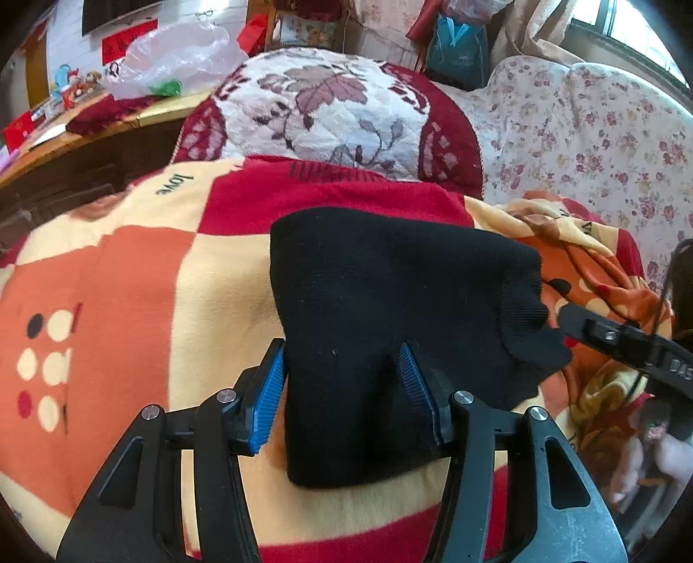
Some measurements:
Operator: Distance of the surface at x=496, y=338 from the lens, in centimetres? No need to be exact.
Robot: Looks like 16 cm.
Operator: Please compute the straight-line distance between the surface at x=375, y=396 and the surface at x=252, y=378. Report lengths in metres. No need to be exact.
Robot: I get 0.06 m.
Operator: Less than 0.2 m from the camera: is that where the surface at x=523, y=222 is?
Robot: no
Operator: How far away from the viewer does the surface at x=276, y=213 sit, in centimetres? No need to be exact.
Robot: Its depth is about 24 cm.
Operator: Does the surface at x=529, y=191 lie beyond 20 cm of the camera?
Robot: yes
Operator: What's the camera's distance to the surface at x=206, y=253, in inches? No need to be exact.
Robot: I'd estimate 7 in.
